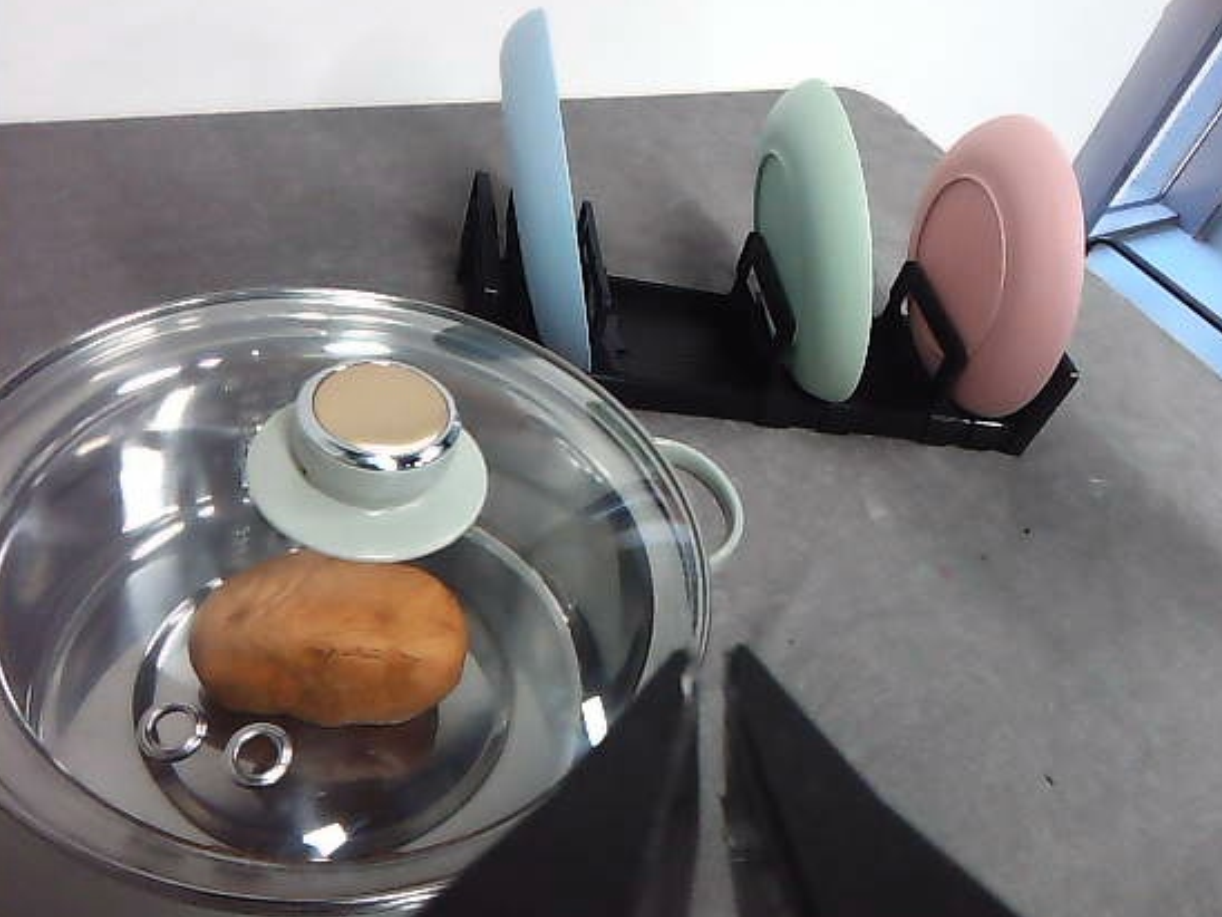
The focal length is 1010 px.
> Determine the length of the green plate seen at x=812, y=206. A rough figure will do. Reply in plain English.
End to end, the green plate seen at x=812, y=206 spans about 0.19 meters.
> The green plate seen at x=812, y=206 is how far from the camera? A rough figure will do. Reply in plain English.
The green plate seen at x=812, y=206 is at a depth of 0.57 meters.
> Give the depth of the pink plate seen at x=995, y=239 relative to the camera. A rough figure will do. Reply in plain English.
Looking through the camera, the pink plate seen at x=995, y=239 is about 0.63 meters away.
